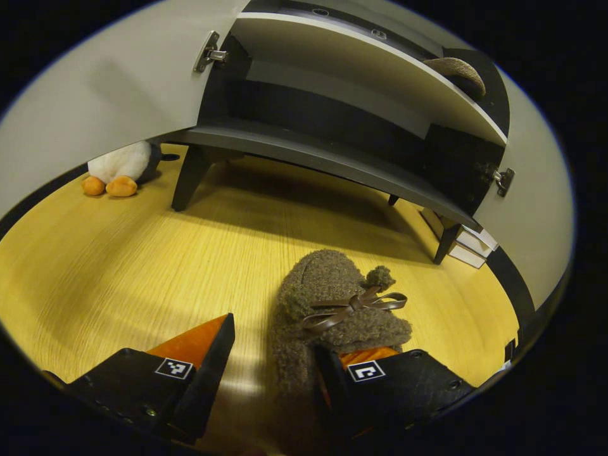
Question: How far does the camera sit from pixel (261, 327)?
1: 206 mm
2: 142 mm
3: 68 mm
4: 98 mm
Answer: 2

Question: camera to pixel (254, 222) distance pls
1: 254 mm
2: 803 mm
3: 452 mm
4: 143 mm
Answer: 1

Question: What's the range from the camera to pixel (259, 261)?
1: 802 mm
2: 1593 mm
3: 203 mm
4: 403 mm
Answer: 3

